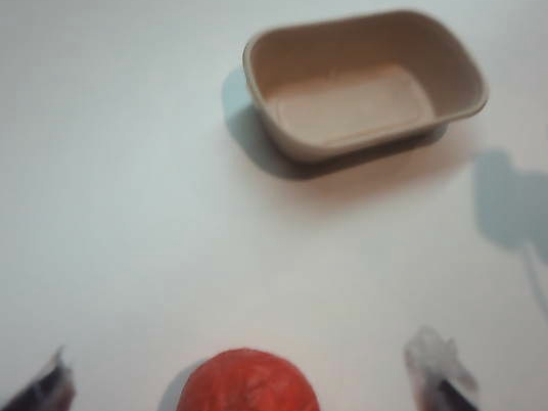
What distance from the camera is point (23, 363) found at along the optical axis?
257 millimetres

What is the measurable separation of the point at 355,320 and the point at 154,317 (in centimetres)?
12.6

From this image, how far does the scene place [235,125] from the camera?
0.35 m

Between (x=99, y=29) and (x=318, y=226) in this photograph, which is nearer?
(x=318, y=226)

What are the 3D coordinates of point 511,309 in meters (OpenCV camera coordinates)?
(0.169, 0.074, 0.329)

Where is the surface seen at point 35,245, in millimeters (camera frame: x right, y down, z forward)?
(-144, 24, 286)

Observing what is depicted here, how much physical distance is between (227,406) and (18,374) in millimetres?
126

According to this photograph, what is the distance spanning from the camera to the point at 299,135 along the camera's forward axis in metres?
0.36

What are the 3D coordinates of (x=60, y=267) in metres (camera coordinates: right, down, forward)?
(-0.127, 0.037, 0.283)

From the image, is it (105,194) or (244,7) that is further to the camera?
(244,7)

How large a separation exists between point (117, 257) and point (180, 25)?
209 mm

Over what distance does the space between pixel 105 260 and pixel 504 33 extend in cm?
44.0

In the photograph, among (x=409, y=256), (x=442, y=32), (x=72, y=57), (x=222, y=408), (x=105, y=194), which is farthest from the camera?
(x=442, y=32)

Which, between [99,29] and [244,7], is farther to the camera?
[244,7]

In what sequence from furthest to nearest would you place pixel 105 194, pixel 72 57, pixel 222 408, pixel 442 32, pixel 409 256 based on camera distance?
pixel 442 32 → pixel 72 57 → pixel 409 256 → pixel 105 194 → pixel 222 408

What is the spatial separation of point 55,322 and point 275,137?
0.582 feet

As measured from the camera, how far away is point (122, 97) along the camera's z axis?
0.35 meters

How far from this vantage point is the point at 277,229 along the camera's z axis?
322 millimetres

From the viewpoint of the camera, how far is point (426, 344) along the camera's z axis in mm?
305

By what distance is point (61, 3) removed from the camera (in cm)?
37.7

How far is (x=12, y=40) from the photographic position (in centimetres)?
35.1

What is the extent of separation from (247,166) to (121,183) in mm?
88

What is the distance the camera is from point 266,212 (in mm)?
326
